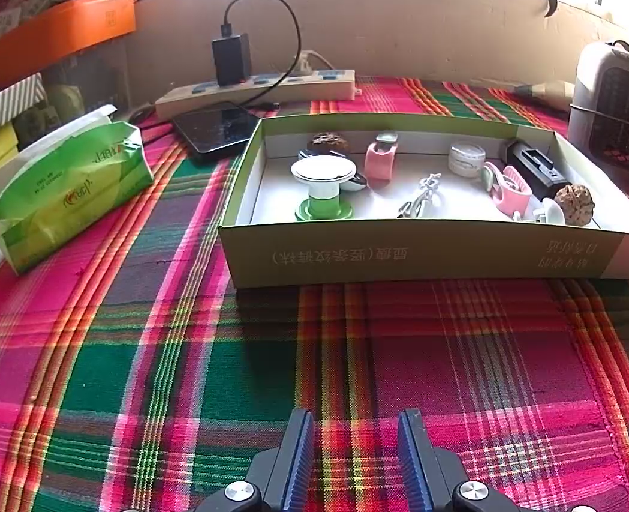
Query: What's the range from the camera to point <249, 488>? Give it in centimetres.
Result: approx. 7cm
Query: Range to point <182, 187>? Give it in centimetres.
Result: approx. 27cm
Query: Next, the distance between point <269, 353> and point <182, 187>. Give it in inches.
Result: approx. 7in
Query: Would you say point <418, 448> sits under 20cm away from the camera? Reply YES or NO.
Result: YES
